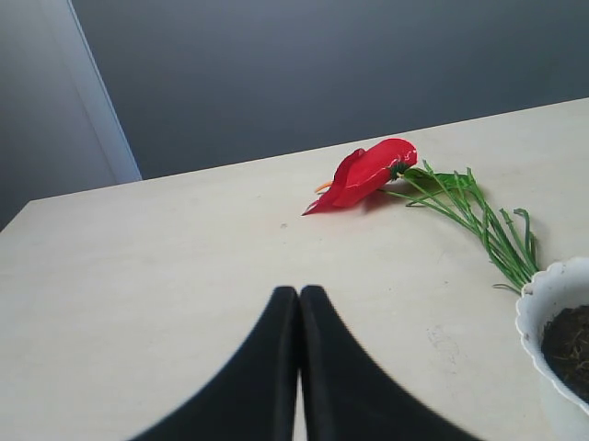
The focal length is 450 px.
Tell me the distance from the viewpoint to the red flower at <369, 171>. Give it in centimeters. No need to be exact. It's about 54 cm away.
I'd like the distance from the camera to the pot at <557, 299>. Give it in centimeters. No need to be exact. Depth: 30 cm.
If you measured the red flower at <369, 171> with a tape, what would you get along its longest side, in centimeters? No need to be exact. It measures roughly 16 cm.
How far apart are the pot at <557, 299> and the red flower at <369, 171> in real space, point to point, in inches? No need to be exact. ~11 in
